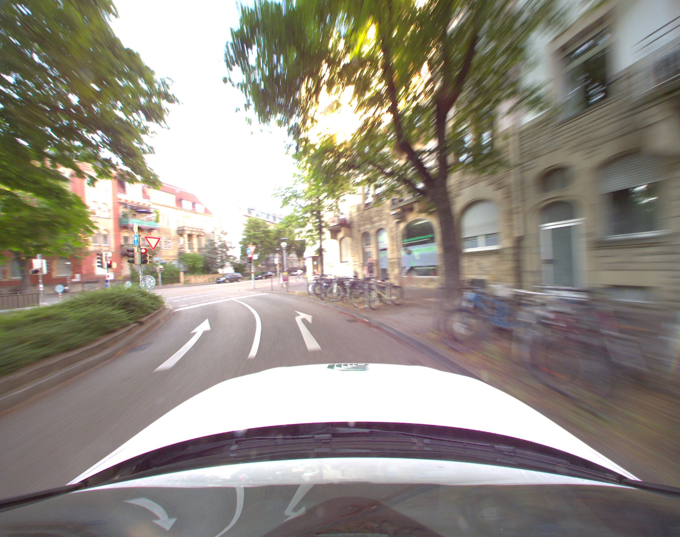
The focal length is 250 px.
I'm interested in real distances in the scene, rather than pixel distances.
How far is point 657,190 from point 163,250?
176 feet

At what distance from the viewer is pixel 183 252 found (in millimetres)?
45665

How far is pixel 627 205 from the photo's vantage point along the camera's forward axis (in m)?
6.61

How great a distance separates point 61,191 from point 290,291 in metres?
11.0

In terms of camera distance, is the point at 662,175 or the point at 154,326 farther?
the point at 154,326

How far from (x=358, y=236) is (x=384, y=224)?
9.35ft

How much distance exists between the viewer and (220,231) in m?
48.7

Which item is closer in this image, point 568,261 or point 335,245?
point 568,261

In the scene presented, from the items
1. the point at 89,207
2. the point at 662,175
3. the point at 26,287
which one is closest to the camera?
the point at 662,175

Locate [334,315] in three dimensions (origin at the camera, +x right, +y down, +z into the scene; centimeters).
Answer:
(-34, 159, 840)

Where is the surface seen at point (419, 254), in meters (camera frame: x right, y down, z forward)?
(4.01, -0.64, 13.58)

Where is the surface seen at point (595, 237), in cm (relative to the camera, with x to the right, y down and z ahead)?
(659, -76, 667)

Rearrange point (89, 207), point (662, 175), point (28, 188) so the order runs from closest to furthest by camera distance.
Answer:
1. point (662, 175)
2. point (28, 188)
3. point (89, 207)

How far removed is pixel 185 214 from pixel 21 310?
47.3 metres

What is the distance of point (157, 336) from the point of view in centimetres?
698

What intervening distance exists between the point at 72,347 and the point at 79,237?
162 inches

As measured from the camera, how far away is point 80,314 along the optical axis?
626 cm

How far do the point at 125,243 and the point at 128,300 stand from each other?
153ft

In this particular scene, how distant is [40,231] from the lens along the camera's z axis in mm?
5844

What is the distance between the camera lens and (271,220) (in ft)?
239

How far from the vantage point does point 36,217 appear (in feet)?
21.2

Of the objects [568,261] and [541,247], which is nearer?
[568,261]

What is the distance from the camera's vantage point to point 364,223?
1789cm
